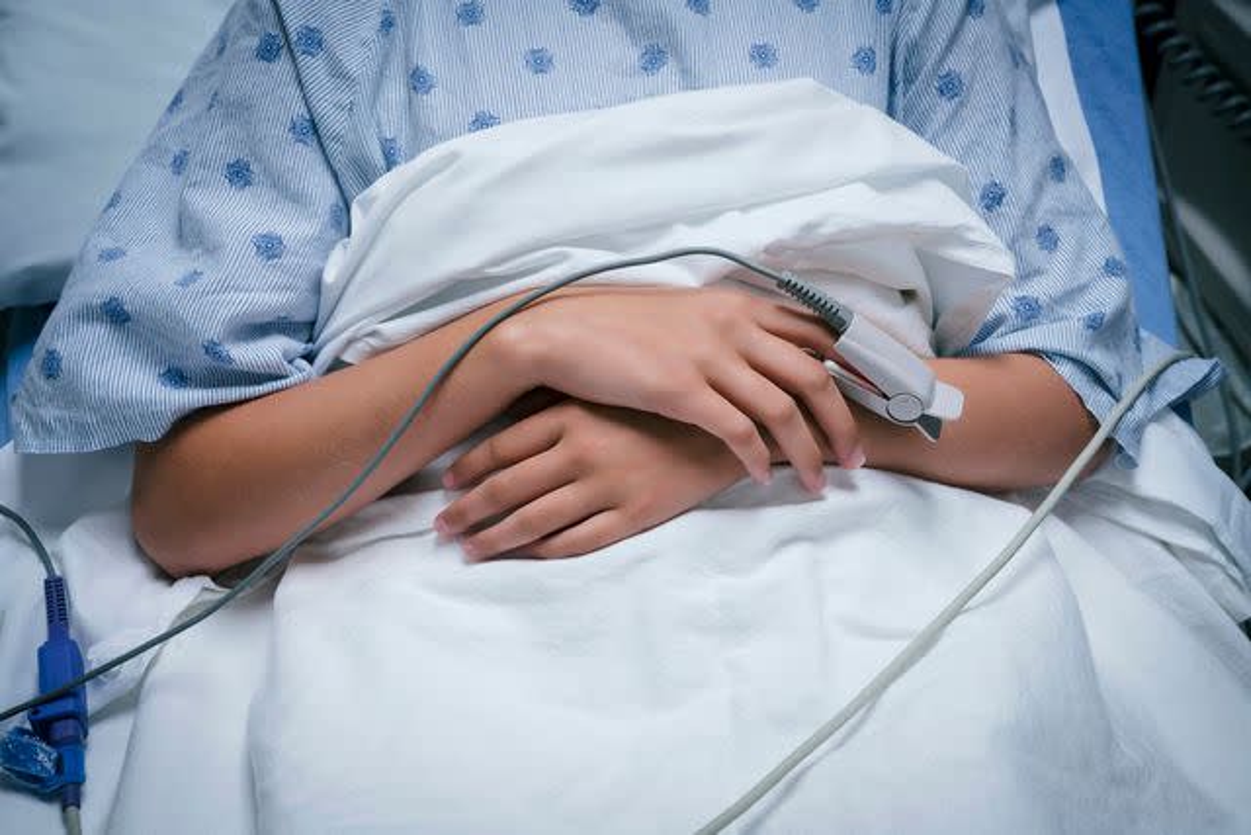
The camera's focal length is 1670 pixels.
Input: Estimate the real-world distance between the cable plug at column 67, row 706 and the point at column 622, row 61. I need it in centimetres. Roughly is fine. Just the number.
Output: 46
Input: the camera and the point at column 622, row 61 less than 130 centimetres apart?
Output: Yep
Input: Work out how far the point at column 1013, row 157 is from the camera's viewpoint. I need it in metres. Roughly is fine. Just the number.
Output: 0.97
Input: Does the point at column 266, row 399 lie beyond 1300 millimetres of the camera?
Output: Nope
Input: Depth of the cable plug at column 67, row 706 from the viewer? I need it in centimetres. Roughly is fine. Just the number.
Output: 84
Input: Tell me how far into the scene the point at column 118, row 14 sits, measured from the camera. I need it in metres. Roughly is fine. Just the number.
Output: 1.17
